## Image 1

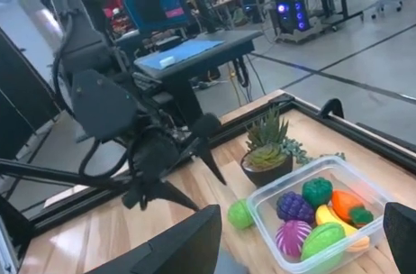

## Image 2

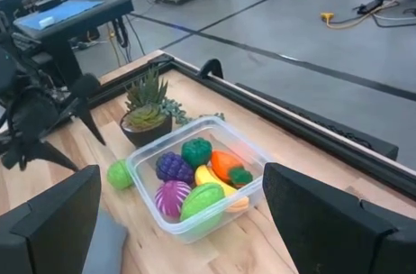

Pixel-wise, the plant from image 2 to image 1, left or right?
right
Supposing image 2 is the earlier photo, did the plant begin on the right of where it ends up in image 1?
no
